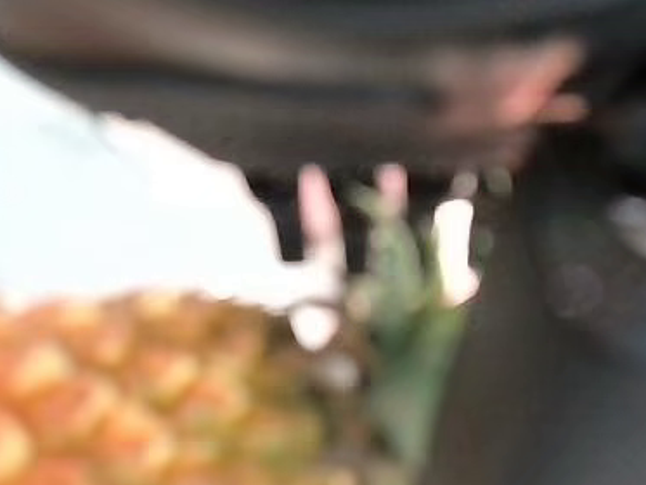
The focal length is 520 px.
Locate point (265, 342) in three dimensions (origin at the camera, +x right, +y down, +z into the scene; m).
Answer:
(-0.015, 0.026, 0.138)

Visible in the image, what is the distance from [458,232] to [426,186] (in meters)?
0.014

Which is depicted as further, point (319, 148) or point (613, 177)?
point (319, 148)

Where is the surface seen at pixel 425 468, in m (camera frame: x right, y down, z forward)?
(0.016, 0.036, 0.079)

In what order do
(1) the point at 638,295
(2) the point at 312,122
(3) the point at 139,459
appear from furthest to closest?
(3) the point at 139,459
(2) the point at 312,122
(1) the point at 638,295

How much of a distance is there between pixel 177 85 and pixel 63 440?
0.273 feet

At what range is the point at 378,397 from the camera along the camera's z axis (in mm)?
124

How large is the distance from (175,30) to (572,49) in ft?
0.122

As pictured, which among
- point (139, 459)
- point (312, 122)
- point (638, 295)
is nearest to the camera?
point (638, 295)

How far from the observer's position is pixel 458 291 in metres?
0.111

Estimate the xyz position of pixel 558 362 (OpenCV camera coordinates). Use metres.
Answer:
(0.023, 0.012, 0.048)

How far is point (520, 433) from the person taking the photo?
56 millimetres

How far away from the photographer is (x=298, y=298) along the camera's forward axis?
0.140 meters

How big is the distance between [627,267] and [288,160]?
5.1cm

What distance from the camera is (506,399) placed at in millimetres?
57

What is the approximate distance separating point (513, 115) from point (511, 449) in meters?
0.038

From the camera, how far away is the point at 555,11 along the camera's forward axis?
0.143 ft

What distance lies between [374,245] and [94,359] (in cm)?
6.9

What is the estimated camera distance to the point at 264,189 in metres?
0.125

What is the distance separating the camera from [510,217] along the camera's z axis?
0.187ft

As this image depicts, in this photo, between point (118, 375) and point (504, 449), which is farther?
point (118, 375)

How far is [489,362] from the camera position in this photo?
0.060m

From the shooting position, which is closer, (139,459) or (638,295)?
(638,295)
